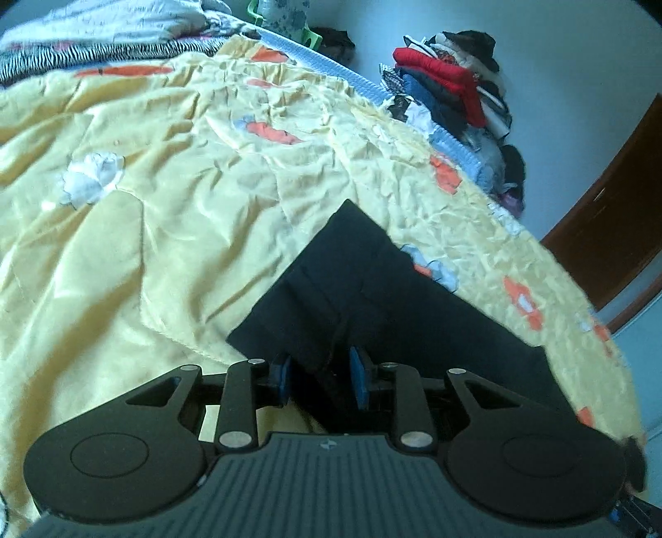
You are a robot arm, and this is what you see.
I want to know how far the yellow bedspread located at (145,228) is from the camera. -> 18.3 cm
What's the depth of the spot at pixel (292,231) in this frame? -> 24.9 cm
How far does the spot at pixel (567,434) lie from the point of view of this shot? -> 4.9 cm
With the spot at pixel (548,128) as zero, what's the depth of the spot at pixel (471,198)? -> -105.7 cm
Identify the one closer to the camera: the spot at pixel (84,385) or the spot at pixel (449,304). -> The spot at pixel (84,385)
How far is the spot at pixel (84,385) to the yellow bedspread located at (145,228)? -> 11.5 cm
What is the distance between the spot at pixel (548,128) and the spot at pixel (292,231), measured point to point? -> 239.9 cm
